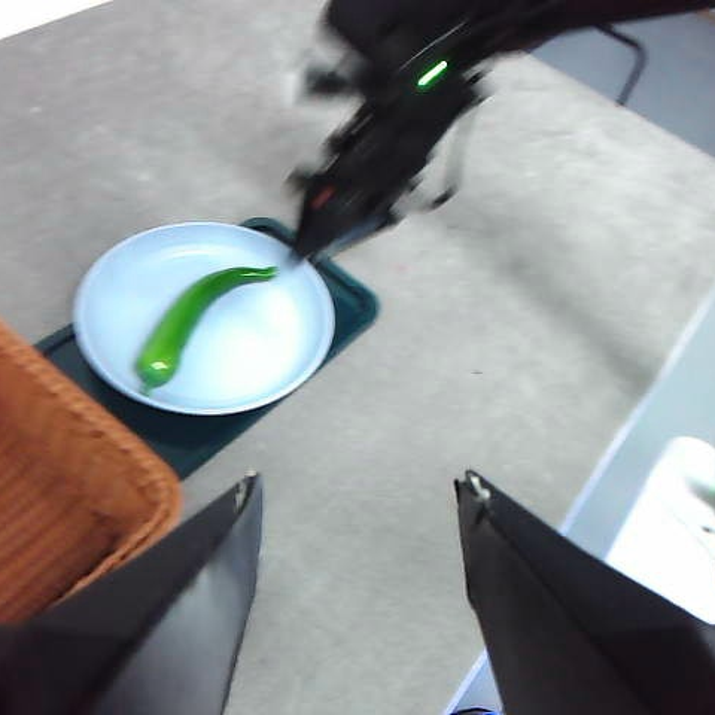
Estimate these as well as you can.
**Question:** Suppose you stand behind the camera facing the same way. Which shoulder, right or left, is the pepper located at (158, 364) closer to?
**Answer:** Left

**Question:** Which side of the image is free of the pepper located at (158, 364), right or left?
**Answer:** Right

